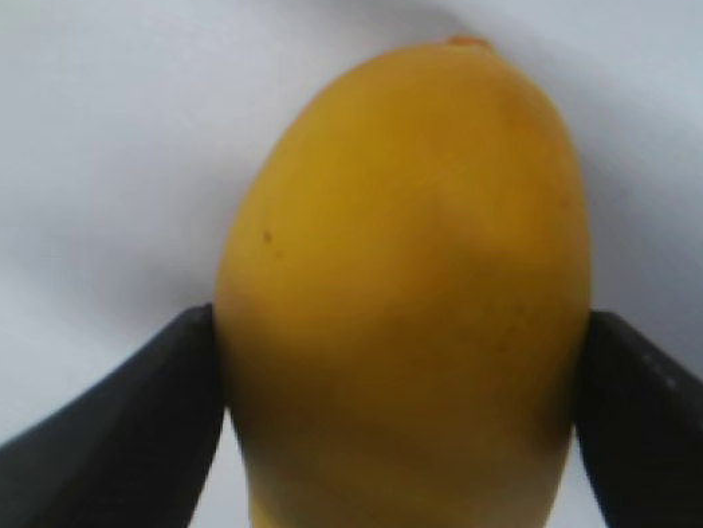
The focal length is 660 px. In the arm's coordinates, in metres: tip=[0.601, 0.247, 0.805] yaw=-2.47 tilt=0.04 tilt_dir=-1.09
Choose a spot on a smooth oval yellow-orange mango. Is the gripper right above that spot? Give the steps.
Smooth oval yellow-orange mango: pixel (411, 286)
Where the gripper would land: (396, 356)
Gap right in the picture ≈ 0.001 m
Gap up in the picture ≈ 0.026 m
Picture right, in the arm's axes = (cos(yaw), sin(yaw)) = (cos(-2.47), sin(-2.47)) = (-0.783, -0.622)
Picture up, in the arm's axes = (-sin(yaw), cos(yaw)) = (0.622, -0.783)
Move = gap right × picture right + gap up × picture up = 0.001 × (-0.783, -0.622) + 0.026 × (0.622, -0.783) = (0.015, -0.021) m
Target = tip + move = (0.601, 0.247) + (0.015, -0.021) = (0.616, 0.226) m
Length of the move = √(0.015² + (-0.021)²) = 0.026 m
Lined up (within 0.02 m)? 0.026 ≥ 0.02, so no
